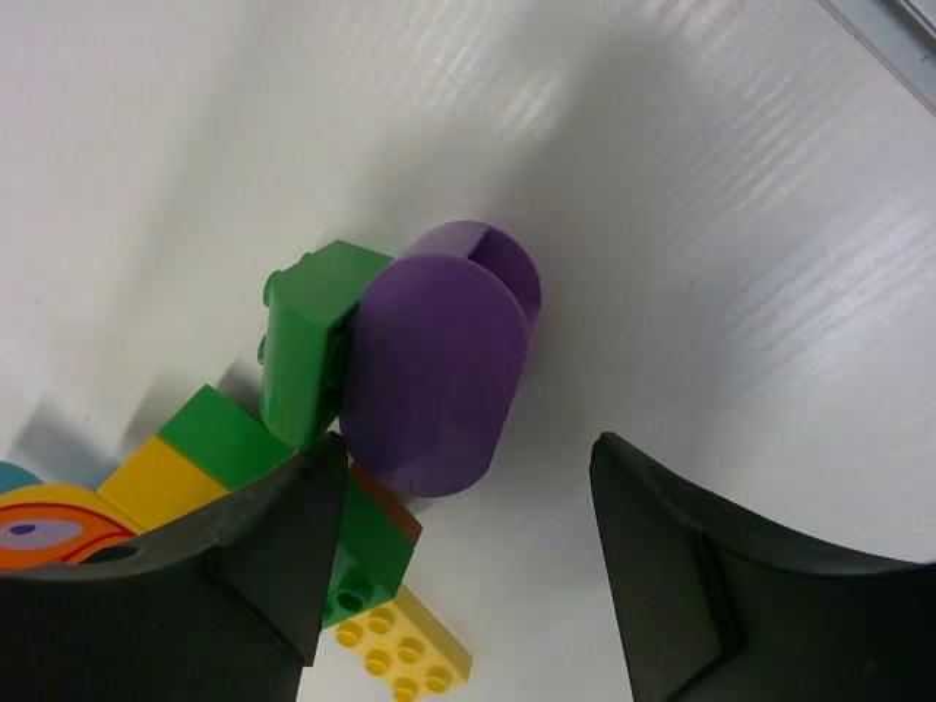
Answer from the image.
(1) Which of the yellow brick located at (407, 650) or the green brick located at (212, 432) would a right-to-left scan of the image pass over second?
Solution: the green brick
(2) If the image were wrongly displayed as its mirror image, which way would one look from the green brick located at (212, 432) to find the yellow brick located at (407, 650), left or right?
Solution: left
